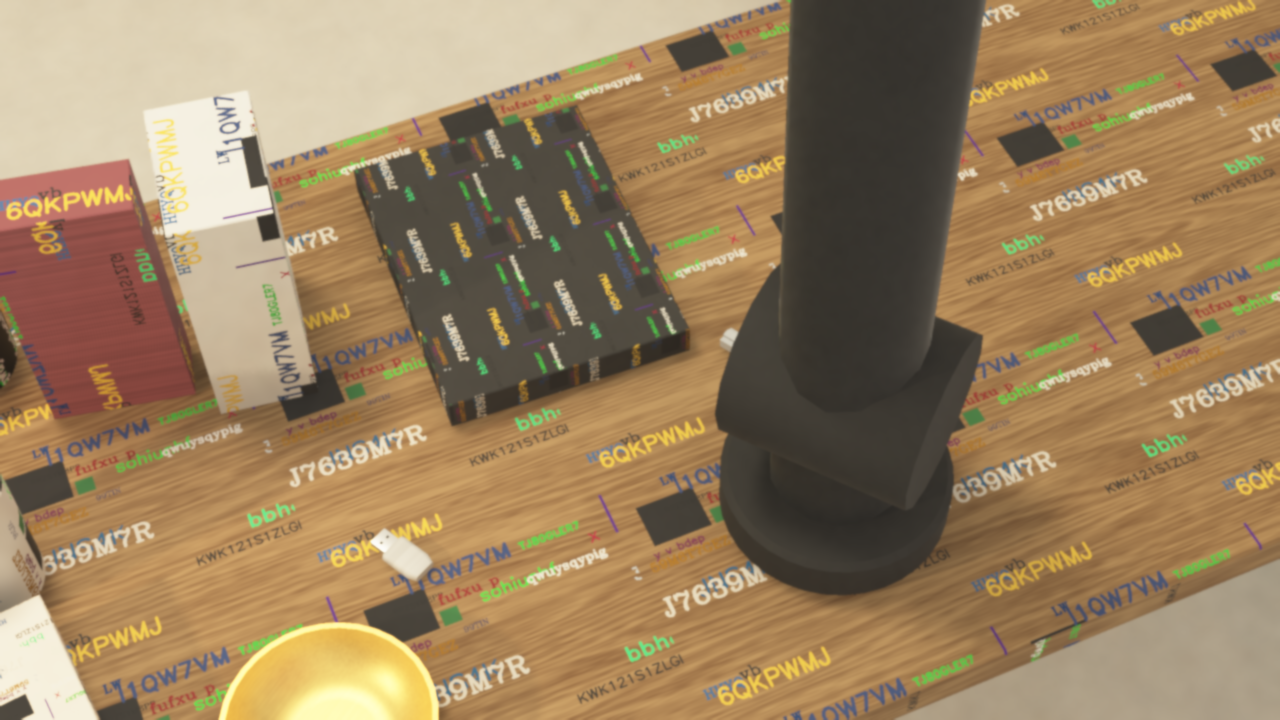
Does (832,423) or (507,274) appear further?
(507,274)

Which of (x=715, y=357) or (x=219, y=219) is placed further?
(x=715, y=357)

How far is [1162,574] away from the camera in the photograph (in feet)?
3.744

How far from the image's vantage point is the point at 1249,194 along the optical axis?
1.308 meters

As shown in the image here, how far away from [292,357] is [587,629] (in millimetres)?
245

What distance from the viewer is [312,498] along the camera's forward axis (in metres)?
1.174

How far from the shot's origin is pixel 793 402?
103.4cm

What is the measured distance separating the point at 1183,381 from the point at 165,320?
24.48 inches

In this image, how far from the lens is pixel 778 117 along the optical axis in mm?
1350

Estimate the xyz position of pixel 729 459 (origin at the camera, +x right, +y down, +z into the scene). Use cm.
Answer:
(5.2, 5.8, 114.7)

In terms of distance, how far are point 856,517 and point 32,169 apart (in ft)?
4.842

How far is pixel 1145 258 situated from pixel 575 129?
38.4cm

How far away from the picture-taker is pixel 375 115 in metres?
2.340

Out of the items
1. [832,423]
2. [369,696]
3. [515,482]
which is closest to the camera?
[832,423]

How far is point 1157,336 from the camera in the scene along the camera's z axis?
124.0 centimetres

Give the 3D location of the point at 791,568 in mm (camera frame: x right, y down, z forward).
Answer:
(86, 119, 1117)

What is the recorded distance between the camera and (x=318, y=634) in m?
1.093
